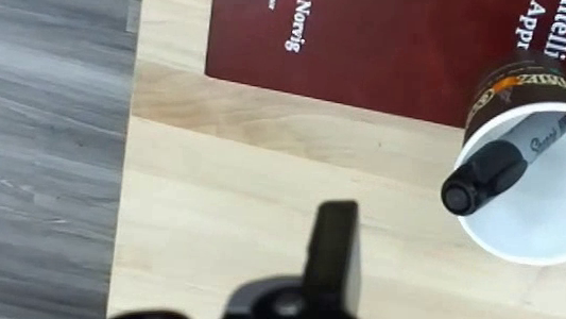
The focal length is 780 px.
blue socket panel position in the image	Blue socket panel not found
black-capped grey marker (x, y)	(498,170)
